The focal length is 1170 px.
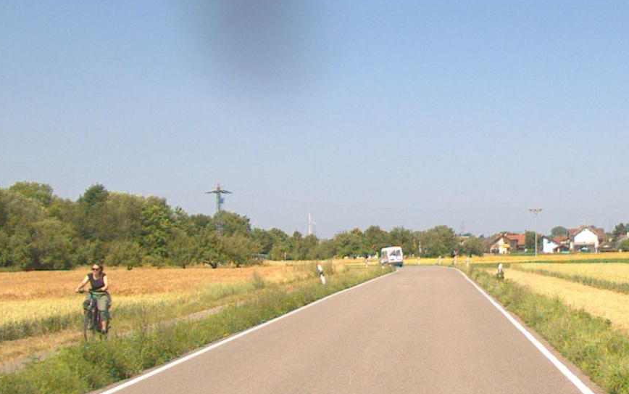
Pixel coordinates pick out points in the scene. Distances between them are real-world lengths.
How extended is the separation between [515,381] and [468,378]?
24.7 inches

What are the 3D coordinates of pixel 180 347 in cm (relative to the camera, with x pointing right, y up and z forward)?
(-217, -234, 1942)

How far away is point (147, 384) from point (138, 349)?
2047mm

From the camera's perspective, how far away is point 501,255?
49.3 metres

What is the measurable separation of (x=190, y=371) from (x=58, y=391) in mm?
2867

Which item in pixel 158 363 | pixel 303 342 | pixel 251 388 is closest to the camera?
pixel 251 388

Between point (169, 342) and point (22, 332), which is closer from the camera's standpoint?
point (169, 342)

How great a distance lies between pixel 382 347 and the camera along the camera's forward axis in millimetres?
18245

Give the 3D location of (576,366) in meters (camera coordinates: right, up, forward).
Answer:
(3.48, -2.15, 15.27)

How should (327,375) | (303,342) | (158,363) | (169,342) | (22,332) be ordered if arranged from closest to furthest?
(327,375), (158,363), (169,342), (303,342), (22,332)

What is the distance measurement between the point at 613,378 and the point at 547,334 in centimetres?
810

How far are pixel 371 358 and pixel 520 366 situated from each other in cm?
217

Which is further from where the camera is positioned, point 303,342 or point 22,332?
point 22,332

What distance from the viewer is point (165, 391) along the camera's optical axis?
13.6m

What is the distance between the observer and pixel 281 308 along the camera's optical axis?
31084 millimetres

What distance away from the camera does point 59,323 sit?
1157 inches

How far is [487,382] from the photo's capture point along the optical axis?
43.8 feet

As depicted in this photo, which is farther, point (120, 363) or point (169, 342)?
point (169, 342)

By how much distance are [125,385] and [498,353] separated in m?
5.56

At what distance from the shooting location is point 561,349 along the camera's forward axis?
1750 cm

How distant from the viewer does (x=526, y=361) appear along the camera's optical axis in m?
15.8

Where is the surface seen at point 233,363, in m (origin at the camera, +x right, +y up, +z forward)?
(-1.14, -2.25, 16.85)

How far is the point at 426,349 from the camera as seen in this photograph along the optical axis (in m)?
17.6
